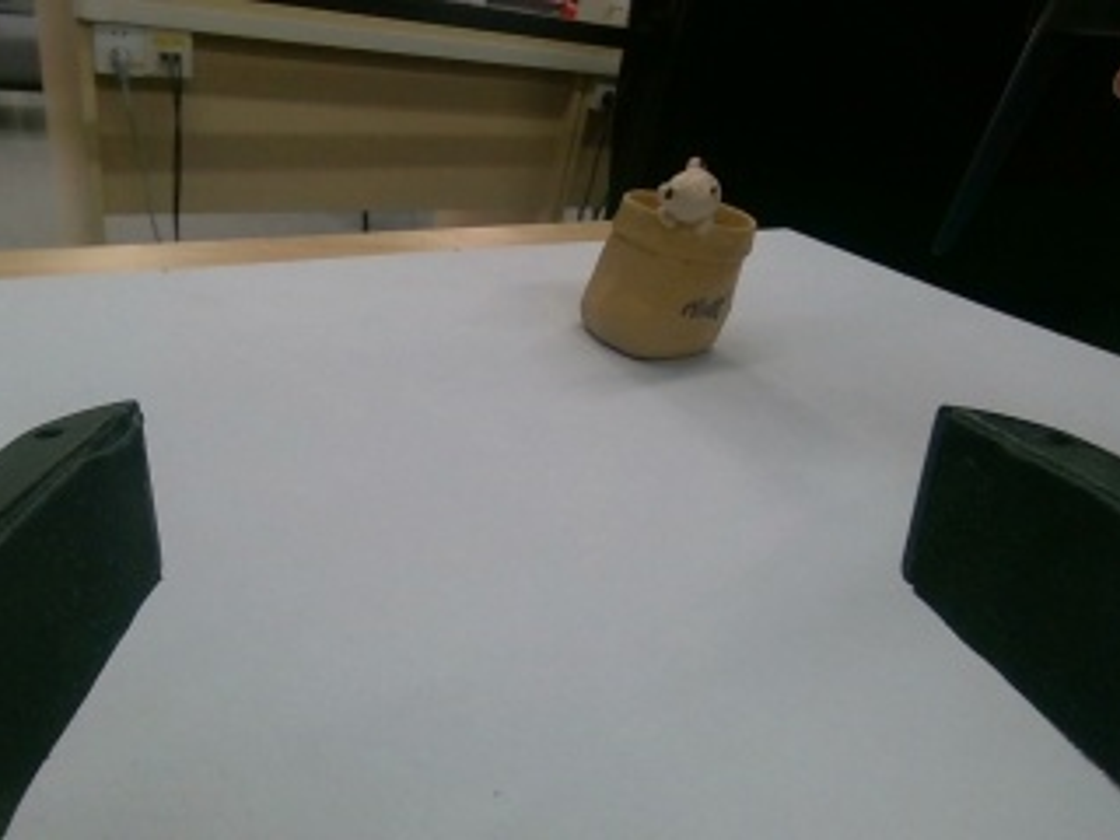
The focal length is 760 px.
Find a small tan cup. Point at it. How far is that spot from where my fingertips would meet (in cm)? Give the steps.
Where the fingertips would meet: at (519, 433), depth ~ 11.2 cm
Small tan cup: at (659, 288), depth ~ 40.1 cm
Ahead = object depth - fingertip depth = 40.1 - 11.2 = 28.9 cm
Right of the fingertips ~ 10.0 cm
Down from the fingertips ~ -7.2 cm
Straight-line distance = sqrt(ahead**2 + right**2 + down**2) = sqrt(28.9**2 + 10.0**2 + (-7.2)**2) = 31.4 cm
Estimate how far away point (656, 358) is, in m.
0.42
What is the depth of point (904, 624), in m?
0.26
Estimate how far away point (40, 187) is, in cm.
274.4
